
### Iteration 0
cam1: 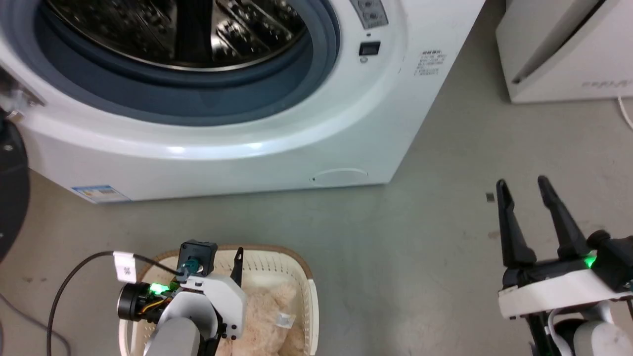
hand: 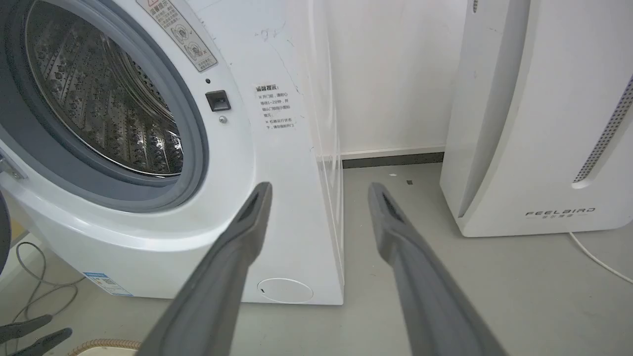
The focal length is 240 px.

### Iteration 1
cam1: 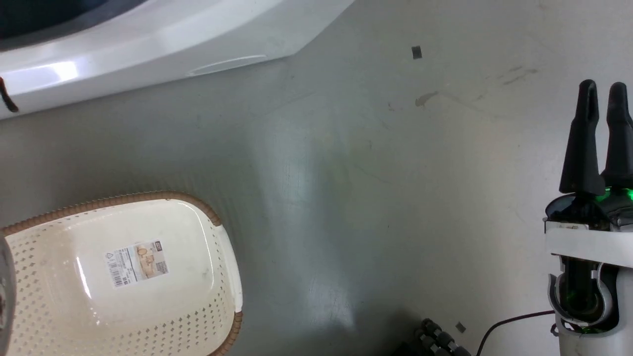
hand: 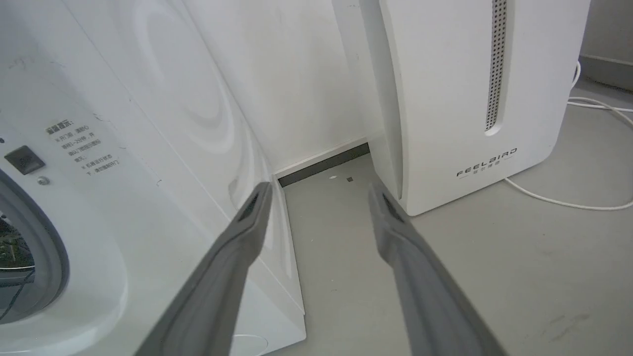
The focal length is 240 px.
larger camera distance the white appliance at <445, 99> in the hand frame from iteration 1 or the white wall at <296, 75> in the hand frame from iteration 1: the white wall

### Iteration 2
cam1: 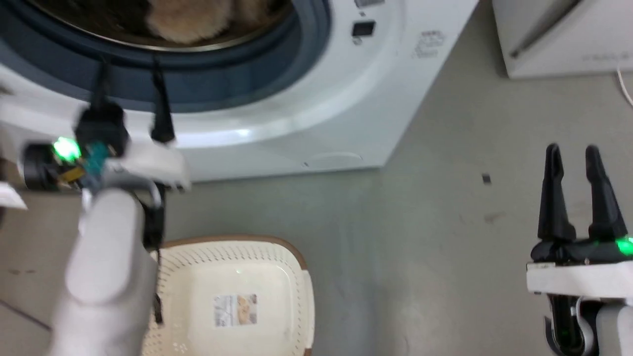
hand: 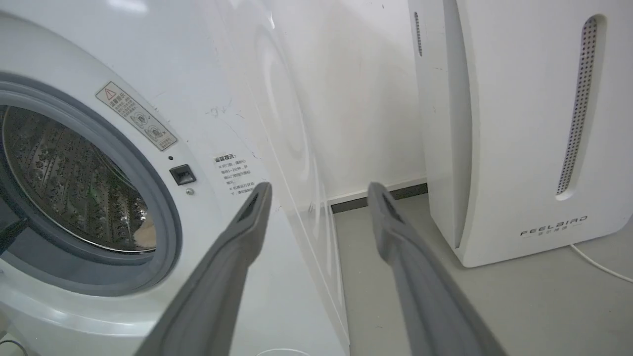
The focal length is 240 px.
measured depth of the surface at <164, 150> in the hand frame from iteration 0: 0.609 m
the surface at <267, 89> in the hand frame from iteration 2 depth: 0.360 m
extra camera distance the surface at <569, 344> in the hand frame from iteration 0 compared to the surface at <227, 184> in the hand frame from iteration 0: 0.063 m
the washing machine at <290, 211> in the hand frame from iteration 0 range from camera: 0.341 m
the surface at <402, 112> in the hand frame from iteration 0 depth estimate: 0.776 m
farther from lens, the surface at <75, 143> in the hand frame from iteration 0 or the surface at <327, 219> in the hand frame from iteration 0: the surface at <75, 143> in the hand frame from iteration 0
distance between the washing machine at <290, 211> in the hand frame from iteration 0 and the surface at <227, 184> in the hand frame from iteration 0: 0.099 m
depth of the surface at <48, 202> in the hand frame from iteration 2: 0.492 m
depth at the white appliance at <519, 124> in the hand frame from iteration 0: 0.392 m
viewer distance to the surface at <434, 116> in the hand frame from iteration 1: 0.423 m
